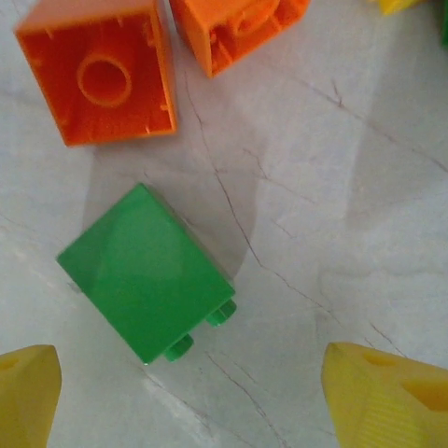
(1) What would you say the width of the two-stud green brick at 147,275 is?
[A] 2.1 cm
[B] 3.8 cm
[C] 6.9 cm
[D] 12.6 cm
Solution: B
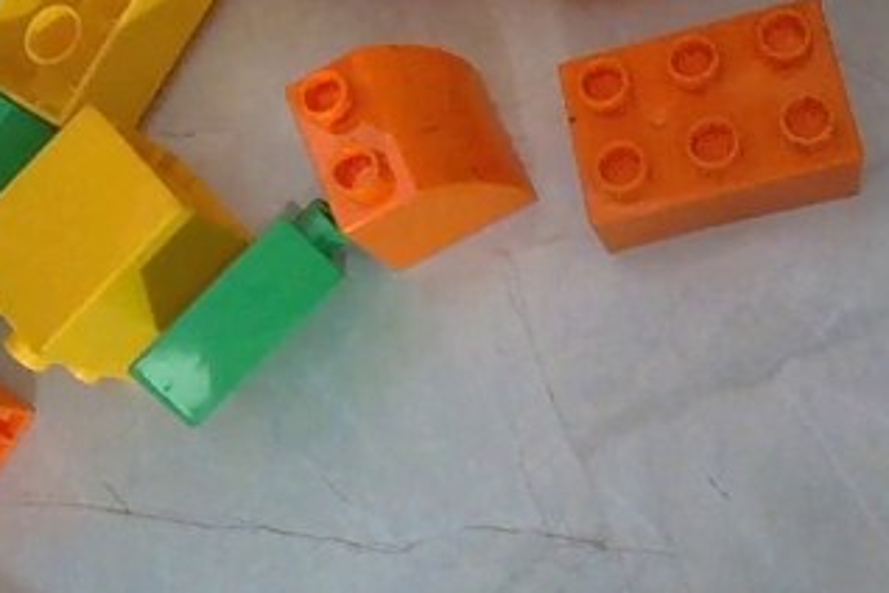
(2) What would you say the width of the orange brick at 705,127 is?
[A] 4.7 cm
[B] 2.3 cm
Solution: A
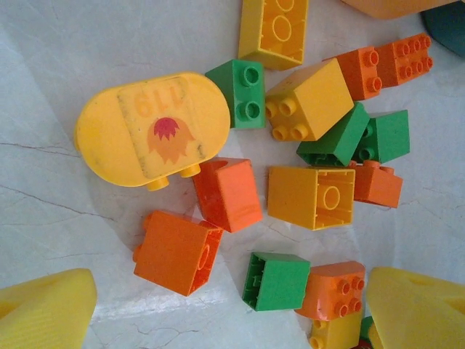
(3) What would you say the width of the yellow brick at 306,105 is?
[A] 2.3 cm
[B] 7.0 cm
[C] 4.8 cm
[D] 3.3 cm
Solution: C
